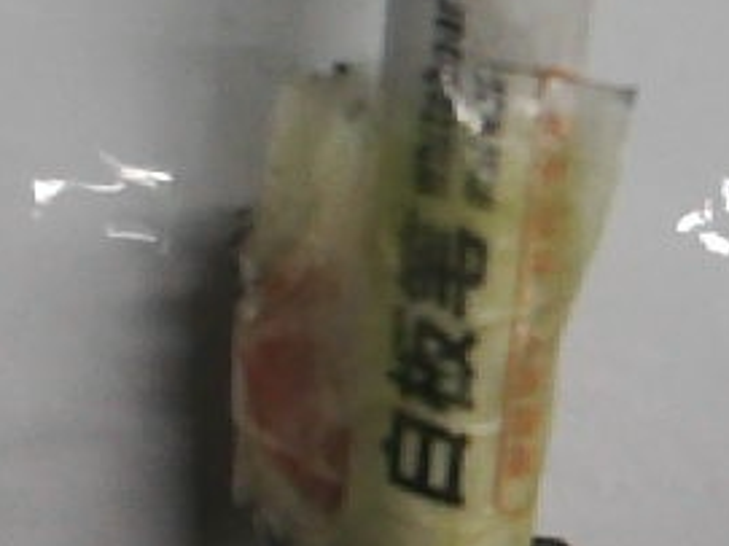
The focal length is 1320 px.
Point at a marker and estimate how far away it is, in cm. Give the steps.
Location: (496, 141)
Edges: (363, 301), (564, 321)
Size in pixels = √((564 − 363)² + (321 − 301)²) = 202 px
Actual size ≈ 1.5 cm
Distance from the camera = focal length × actual size ÷ size in pixels = 1320 × 1.5 ÷ 202 = 9.8 cm
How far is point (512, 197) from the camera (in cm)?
9.8
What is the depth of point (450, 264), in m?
0.099
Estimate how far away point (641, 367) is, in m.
0.141
